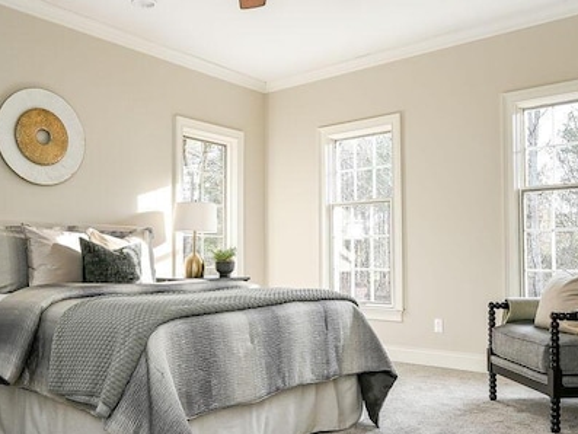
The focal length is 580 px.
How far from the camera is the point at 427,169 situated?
518cm

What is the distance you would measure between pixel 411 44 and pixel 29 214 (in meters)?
3.51

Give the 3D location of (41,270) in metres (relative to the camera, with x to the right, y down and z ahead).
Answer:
(-1.51, 0.32, 3.43)

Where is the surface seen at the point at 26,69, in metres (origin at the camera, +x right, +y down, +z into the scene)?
(-1.91, -1.08, 4.15)

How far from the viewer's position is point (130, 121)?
4880mm

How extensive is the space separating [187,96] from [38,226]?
6.79 feet

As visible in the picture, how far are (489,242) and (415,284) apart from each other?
744 millimetres

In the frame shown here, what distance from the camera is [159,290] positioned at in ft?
10.2

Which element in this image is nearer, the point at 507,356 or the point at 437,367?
the point at 507,356

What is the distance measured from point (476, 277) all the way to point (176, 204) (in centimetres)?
258

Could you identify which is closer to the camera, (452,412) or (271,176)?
(452,412)

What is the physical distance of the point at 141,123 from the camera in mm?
4979

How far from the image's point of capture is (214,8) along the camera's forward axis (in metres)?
4.43

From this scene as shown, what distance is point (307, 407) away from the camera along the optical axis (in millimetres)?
2903

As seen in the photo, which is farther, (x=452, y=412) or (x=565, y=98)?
(x=565, y=98)

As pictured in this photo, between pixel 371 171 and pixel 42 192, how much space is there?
2.98 metres

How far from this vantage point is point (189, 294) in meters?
2.93

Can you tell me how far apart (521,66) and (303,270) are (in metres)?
2.67

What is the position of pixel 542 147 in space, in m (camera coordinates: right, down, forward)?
(1.99, -0.54, 4.74)

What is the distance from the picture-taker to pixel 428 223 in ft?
16.9

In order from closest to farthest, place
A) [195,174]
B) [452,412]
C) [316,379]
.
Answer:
[316,379], [452,412], [195,174]

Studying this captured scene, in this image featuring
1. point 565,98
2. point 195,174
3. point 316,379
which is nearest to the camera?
point 316,379

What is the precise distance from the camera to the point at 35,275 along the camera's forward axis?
3.42m
